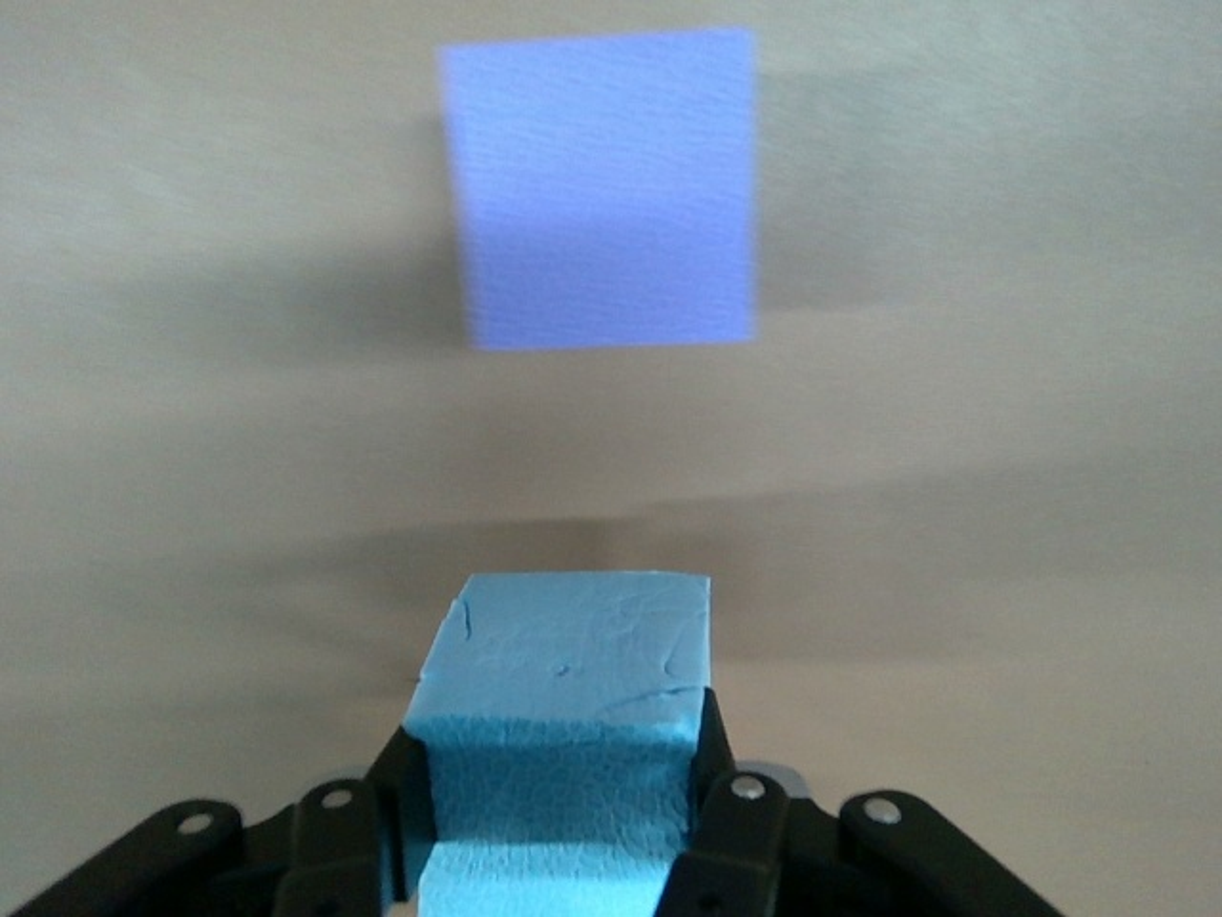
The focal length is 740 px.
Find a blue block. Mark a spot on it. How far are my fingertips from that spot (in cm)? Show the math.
Where the fingertips would meet: at (567, 730), depth ≈ 16.4 cm
Blue block: at (604, 151), depth ≈ 14.3 cm
Forward = object depth - fingertip depth = 14.3 - 16.4 = -2.1 cm
Right of the fingertips ≈ 0.9 cm
Down from the fingertips ≈ -12.0 cm
Total distance = sqrt(forward^2 + right^2 + down^2) = sqrt((-2.1)^2 + 0.9^2 + (-12.0)^2) = 12.2 cm
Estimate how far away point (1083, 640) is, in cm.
24.2
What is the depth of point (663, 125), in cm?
14.0
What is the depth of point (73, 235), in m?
0.219
